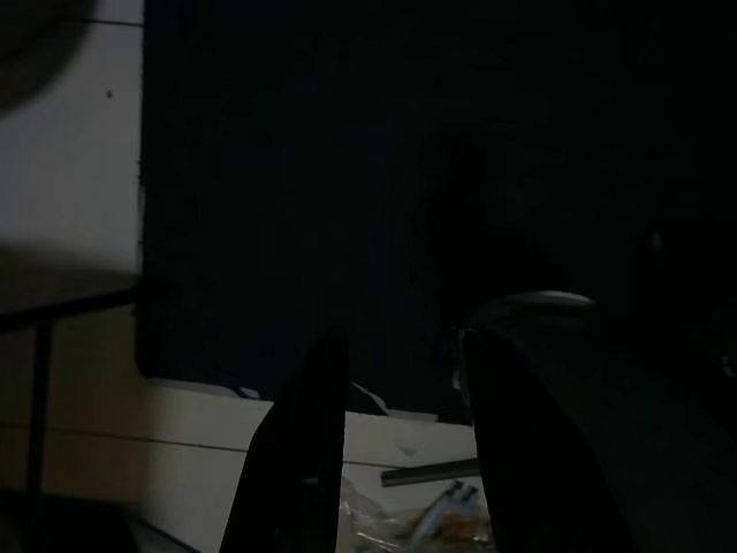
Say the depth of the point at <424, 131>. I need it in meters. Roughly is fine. 0.59
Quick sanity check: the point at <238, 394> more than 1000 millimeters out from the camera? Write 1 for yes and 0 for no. 0
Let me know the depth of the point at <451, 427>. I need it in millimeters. 673
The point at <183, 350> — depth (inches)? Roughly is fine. 26
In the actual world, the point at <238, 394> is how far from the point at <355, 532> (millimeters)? 279
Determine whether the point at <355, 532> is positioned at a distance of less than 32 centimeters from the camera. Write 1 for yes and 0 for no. 0
